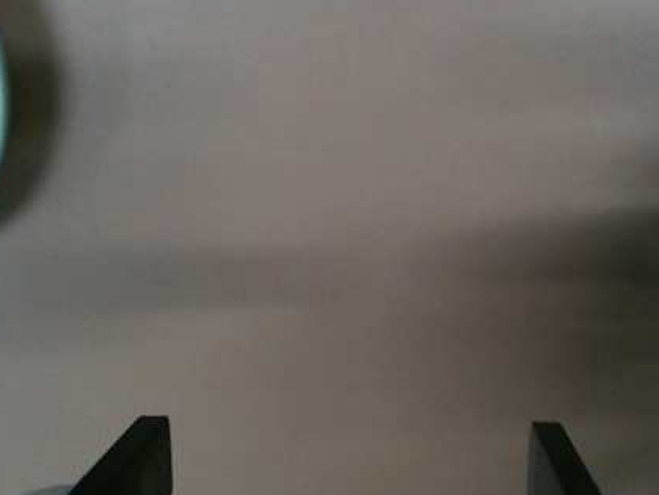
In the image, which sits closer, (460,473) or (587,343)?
(587,343)

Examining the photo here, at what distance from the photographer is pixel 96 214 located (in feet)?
1.028

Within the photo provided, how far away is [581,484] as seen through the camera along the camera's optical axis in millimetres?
117

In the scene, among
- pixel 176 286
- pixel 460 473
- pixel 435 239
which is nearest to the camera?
pixel 435 239

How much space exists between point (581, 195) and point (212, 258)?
7.36 inches

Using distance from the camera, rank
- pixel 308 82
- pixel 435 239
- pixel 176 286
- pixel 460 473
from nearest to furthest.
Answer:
pixel 308 82 → pixel 435 239 → pixel 176 286 → pixel 460 473

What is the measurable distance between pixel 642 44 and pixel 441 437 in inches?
9.17

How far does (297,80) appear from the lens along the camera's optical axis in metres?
0.278

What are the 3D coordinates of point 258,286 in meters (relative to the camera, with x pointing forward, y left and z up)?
(0.321, 0.036, -0.020)

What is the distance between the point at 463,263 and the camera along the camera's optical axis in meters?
0.305

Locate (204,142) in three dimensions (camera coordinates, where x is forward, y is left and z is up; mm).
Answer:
(294, 59, 50)

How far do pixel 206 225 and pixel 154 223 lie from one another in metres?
0.026

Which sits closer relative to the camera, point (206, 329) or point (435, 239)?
point (435, 239)

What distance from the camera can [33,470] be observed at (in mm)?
384

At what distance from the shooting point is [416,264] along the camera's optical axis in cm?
30.8

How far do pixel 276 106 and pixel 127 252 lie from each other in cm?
10.9

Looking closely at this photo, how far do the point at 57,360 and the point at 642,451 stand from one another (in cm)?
33.5

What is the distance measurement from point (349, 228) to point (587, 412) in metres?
0.173

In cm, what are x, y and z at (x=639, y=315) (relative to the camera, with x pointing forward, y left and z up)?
(30.7, -16.3, -3.6)

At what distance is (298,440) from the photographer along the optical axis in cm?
35.8

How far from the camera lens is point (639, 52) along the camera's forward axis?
10.13 inches

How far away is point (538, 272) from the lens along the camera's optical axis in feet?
0.996

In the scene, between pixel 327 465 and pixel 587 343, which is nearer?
pixel 587 343
